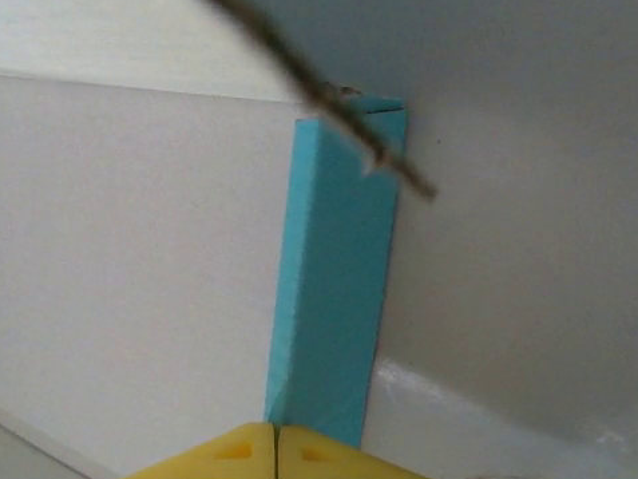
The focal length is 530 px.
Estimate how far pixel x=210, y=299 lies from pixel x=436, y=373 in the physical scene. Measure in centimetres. roughly 5.4 cm
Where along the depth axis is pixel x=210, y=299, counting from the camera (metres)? The depth is 0.124 m.
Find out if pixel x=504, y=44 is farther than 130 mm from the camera nope
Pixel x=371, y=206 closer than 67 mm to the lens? nope
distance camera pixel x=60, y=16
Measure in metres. 0.123 m, roughly.
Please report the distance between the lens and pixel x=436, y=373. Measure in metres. Depth: 0.104 m.
